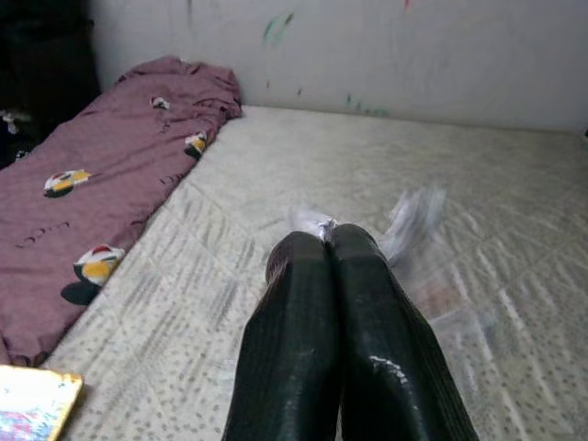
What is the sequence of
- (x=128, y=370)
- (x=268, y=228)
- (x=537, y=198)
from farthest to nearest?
(x=537, y=198), (x=268, y=228), (x=128, y=370)

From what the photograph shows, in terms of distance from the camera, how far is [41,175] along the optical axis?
2.896ft

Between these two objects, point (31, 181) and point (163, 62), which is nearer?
point (31, 181)

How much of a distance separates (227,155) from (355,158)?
1.187ft

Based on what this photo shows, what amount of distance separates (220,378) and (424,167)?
800 mm

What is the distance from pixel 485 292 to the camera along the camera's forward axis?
2.154 feet

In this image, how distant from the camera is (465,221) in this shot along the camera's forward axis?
0.83m

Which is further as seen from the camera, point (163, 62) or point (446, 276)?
point (163, 62)

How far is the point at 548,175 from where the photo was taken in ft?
3.42

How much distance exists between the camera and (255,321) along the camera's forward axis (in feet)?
0.22

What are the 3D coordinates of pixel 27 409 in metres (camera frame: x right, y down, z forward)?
(-0.308, 0.220, 0.436)

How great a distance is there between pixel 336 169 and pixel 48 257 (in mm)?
682

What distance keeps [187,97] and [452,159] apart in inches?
33.69

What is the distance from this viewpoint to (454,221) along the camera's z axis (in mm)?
831

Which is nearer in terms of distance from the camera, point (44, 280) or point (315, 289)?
point (315, 289)

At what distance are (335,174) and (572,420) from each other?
26.62 inches

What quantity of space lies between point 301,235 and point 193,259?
0.63 meters

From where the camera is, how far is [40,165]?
92.4 centimetres

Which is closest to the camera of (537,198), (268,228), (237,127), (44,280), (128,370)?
(128,370)

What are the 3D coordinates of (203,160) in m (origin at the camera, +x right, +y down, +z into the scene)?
(-0.246, -0.158, 1.019)

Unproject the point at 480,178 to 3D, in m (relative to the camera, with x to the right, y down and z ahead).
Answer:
(0.500, -0.107, 1.006)

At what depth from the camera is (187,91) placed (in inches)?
49.21

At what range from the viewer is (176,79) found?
4.213 ft
